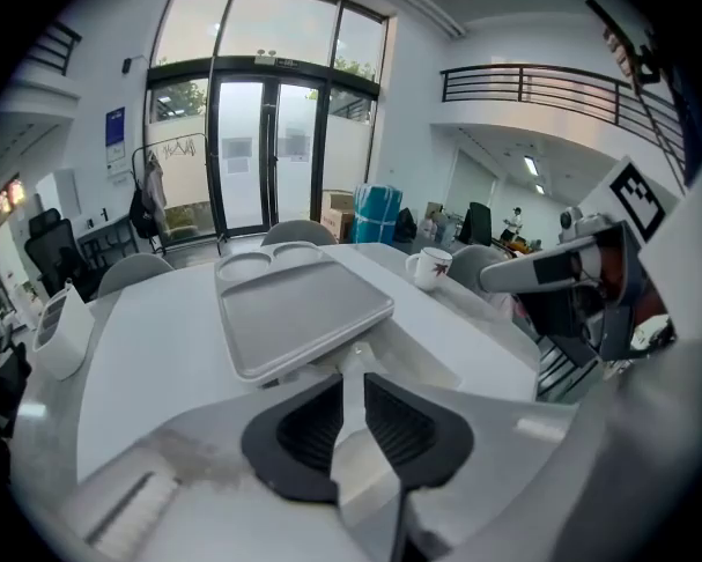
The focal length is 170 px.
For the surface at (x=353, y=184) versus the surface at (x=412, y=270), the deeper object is the surface at (x=353, y=184).
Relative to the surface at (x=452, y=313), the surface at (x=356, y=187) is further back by 175.6cm.
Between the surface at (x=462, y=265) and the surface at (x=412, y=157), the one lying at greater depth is the surface at (x=412, y=157).
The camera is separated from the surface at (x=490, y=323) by 33.3cm.
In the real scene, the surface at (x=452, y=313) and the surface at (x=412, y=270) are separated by 14.3cm, point to point.
